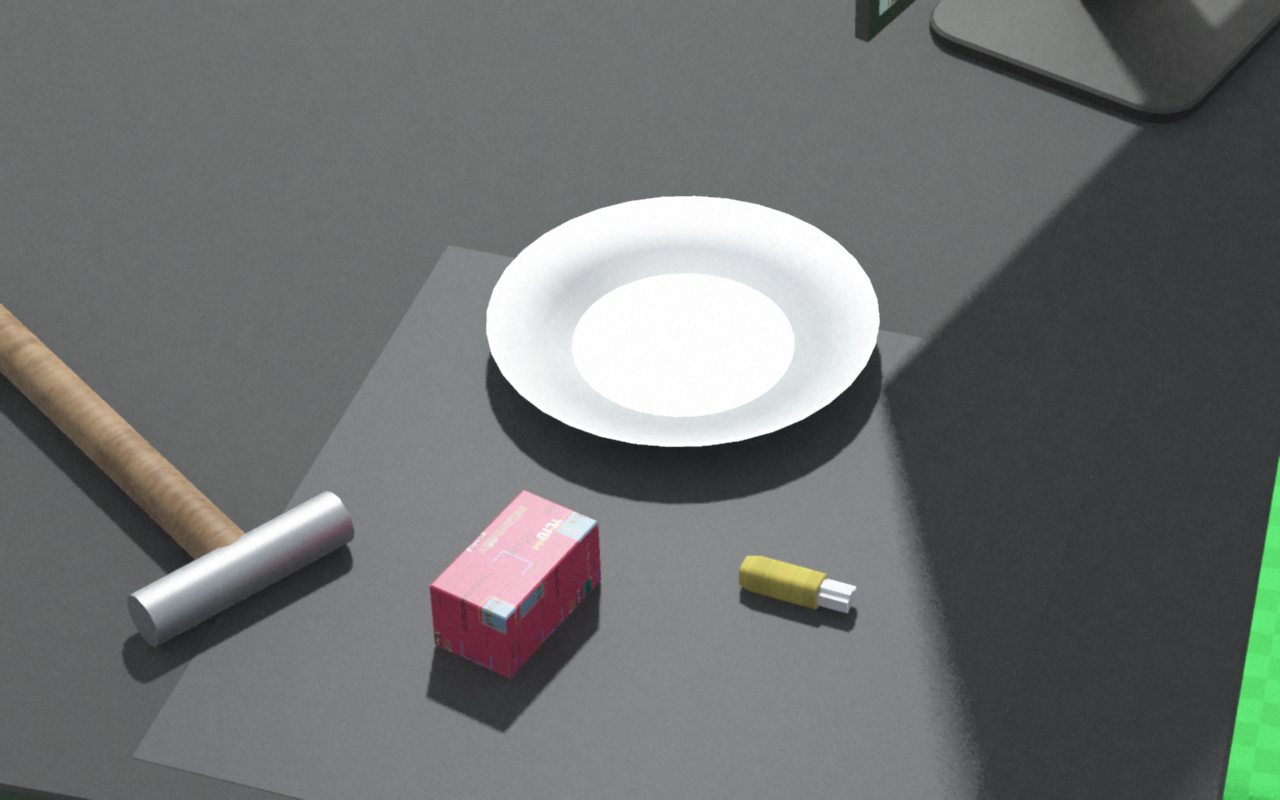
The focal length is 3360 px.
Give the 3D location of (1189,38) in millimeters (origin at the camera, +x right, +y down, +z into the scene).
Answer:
(310, -204, 1892)

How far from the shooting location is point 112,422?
164.1cm

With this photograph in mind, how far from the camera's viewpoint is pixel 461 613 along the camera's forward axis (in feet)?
5.013

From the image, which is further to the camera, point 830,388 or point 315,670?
point 830,388

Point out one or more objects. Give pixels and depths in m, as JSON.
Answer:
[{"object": "plate", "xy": [682, 321], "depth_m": 1.722}, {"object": "plug", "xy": [794, 584], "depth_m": 1.560}]

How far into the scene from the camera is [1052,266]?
5.760ft

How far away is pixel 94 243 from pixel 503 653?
1.317 feet

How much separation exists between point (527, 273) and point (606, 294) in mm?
43

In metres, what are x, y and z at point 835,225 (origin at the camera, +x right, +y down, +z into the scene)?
(0.104, -0.093, 1.787)

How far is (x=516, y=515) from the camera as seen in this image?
1.563 meters

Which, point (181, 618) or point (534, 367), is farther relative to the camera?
point (534, 367)

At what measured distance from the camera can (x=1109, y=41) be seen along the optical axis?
189.2cm

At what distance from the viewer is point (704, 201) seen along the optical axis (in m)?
1.769

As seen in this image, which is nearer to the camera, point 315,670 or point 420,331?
point 315,670

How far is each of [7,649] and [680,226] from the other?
429 mm

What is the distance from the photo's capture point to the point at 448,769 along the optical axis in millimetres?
1496

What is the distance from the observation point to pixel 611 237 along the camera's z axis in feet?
5.768

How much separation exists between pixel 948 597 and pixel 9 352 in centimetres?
49.0
